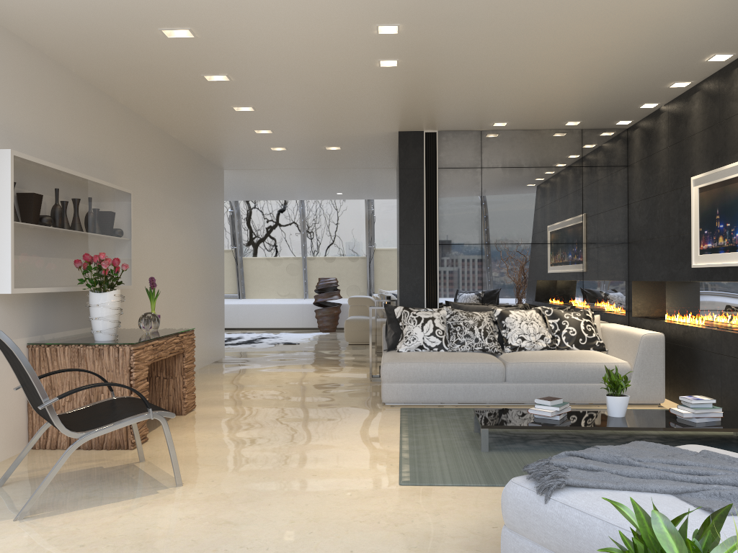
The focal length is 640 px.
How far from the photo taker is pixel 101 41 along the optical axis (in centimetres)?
455

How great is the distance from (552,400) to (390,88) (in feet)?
9.92

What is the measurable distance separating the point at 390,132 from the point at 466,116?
105cm

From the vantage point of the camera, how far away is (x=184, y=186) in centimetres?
799

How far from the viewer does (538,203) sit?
7.31m

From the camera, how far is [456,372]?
594 cm

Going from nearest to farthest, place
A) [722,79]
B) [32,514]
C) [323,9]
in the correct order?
[32,514] → [323,9] → [722,79]

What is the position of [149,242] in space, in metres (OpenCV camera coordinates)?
(-2.35, -0.37, 6.84)

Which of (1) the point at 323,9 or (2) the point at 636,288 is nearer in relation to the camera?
(1) the point at 323,9

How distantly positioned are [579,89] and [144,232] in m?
4.53

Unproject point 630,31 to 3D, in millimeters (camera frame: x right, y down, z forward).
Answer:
(1809, -1695, 4414)

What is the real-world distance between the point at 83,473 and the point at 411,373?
297 centimetres

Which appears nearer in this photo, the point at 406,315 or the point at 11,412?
the point at 11,412

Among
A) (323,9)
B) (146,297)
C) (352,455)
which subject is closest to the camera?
(323,9)

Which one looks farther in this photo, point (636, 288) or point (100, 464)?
point (636, 288)

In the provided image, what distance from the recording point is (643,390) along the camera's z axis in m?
5.88

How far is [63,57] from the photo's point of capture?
4.89 m

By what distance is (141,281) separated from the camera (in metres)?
6.62

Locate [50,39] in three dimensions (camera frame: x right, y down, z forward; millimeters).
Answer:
(-2243, -1674, 4506)

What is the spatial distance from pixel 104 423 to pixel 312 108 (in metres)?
3.88

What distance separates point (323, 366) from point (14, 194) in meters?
5.27

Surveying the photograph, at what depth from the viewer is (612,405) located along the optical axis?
4603mm

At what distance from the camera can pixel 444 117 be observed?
22.2ft
